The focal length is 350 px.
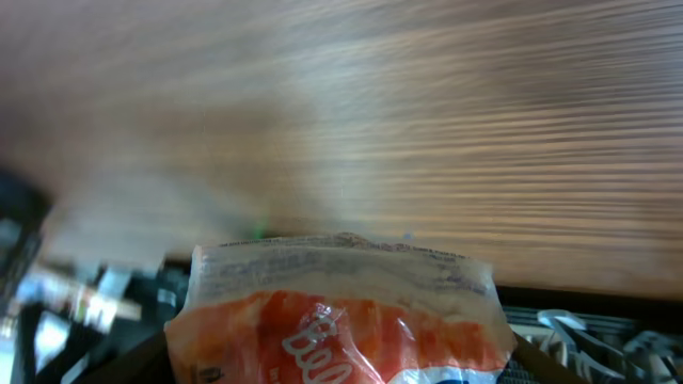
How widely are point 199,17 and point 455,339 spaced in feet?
0.539

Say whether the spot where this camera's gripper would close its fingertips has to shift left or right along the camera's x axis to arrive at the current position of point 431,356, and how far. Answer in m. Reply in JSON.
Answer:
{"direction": "right", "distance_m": 0.018}

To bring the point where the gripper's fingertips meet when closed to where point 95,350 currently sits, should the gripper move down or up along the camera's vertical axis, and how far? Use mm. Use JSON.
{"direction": "down", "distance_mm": 96}

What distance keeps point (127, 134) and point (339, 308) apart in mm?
246

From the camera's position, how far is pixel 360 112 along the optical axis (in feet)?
0.602

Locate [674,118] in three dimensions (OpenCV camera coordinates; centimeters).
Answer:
(14.4, -3.1, 14.7)

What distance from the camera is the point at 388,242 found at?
0.298 metres

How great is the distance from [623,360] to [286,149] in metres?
0.334

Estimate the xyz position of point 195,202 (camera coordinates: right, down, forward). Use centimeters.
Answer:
(-13.2, 1.1, 32.0)

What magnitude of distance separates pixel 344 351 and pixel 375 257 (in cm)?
2.1

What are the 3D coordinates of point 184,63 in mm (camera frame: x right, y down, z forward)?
(-81, -67, 181)

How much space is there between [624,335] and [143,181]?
1.440 ft

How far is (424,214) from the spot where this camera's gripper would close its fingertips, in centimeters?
17.2

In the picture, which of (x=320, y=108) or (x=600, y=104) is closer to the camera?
(x=600, y=104)

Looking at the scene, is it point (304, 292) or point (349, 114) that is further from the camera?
point (349, 114)

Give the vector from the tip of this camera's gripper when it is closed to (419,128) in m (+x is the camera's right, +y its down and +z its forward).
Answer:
(0.043, -0.068, 0.089)

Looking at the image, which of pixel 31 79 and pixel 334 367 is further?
pixel 31 79

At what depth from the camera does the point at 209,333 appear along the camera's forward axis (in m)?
0.067

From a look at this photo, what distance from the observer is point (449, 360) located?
0.218ft

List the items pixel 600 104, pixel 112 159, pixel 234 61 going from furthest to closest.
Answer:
pixel 112 159 → pixel 234 61 → pixel 600 104

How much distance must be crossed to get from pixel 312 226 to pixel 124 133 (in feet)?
0.533

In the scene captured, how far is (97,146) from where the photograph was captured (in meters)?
0.275

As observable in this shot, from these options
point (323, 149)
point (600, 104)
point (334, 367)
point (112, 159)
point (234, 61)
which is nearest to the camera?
point (334, 367)

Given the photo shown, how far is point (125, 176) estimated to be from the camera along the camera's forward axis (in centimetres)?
30.7

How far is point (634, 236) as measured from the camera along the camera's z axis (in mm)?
221

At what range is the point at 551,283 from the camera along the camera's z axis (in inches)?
11.92

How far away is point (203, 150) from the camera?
0.806ft
